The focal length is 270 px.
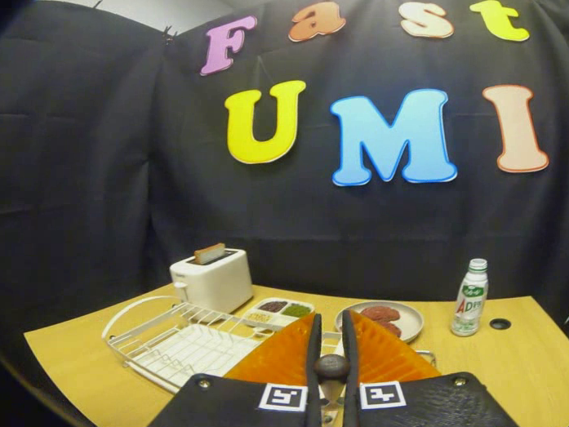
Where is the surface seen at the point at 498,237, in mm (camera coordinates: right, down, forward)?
(558, 80, 540)

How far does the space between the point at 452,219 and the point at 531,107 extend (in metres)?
0.464

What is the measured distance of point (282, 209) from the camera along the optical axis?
2.690 ft

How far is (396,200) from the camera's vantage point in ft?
2.189

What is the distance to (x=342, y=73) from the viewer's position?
27.93 inches

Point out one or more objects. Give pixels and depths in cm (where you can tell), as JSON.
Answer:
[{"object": "wooden table", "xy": [537, 369]}, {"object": "white bottle", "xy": [470, 297], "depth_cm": 40.1}, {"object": "white wire dish rack", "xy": [177, 344]}, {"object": "white toaster", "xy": [211, 279], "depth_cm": 59.5}, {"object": "ribbed orange plate", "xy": [276, 357], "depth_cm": 9.0}, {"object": "small compartment tray", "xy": [284, 309], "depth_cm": 65.3}]

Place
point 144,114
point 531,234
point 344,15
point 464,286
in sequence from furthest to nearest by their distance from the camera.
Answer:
1. point 144,114
2. point 344,15
3. point 531,234
4. point 464,286

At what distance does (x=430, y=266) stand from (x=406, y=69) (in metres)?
0.662

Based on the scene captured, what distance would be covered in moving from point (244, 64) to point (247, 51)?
70mm

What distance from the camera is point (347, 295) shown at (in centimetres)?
75.3

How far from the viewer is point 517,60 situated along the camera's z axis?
436 millimetres

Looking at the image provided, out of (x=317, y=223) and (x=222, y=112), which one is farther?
(x=222, y=112)

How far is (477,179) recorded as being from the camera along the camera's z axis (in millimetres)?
557

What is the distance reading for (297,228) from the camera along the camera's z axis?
0.802 meters

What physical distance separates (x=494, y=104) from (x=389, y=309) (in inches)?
27.66

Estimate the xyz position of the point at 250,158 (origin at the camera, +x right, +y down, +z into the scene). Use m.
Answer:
(-0.117, -0.203, 0.858)

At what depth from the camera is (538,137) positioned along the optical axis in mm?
451
